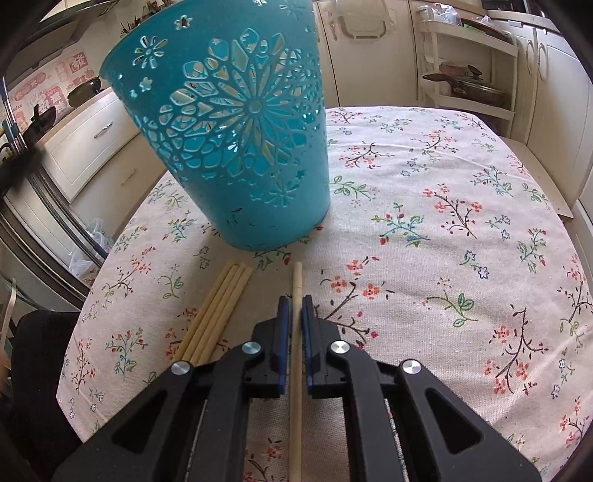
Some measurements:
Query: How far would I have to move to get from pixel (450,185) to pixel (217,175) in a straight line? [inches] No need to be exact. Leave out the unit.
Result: 7
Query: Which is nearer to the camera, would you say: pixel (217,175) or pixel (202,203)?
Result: pixel (217,175)
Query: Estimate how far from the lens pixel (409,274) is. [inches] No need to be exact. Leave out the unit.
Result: 5
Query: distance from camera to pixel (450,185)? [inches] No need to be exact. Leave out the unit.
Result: 6
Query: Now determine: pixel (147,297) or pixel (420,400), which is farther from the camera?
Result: pixel (147,297)
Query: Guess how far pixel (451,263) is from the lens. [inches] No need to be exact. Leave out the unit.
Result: 5
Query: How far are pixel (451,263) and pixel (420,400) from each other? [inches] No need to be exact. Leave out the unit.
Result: 4
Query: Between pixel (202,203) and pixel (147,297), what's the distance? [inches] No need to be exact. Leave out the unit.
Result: 4
